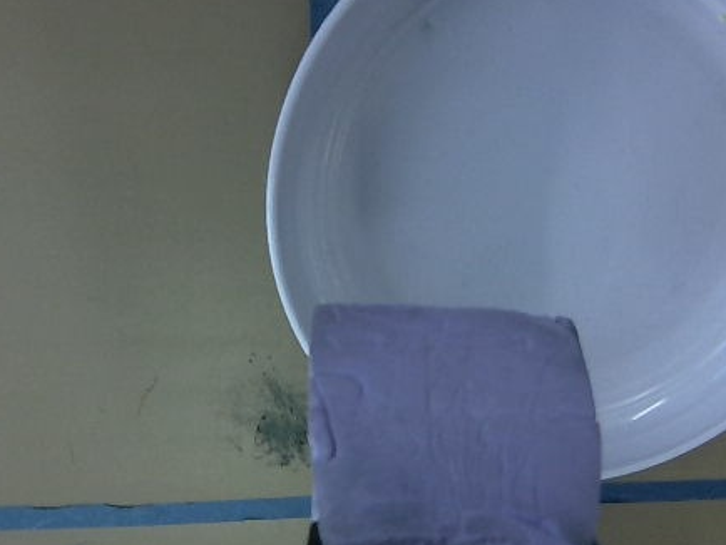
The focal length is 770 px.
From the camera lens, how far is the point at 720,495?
1.031 ft

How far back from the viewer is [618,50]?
25.0 cm

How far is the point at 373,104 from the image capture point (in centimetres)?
24.8

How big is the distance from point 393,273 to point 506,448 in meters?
0.133

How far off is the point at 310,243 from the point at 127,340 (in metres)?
0.080

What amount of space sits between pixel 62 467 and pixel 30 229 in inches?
3.69

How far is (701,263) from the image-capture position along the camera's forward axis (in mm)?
276

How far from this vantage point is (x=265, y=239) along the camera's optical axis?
0.271 metres

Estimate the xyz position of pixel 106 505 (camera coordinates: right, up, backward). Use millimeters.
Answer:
(-100, -91, -304)

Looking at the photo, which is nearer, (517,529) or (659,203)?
(517,529)

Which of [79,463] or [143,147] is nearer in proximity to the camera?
[143,147]

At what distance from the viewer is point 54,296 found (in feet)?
0.901

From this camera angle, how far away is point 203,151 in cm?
26.0

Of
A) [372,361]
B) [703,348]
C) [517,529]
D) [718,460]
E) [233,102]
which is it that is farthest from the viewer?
[718,460]

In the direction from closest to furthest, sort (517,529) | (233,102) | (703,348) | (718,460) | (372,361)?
(517,529)
(372,361)
(233,102)
(703,348)
(718,460)

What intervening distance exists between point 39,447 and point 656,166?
9.73 inches

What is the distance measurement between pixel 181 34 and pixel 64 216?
7.3cm

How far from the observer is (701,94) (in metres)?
0.256

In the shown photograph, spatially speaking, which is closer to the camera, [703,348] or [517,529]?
[517,529]

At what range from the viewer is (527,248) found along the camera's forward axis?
0.273 meters

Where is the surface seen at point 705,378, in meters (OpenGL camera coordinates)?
(0.126, -0.039, -0.280)

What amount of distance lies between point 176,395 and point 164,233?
0.063 meters

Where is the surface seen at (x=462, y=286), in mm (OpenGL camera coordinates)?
(36, -5, -276)
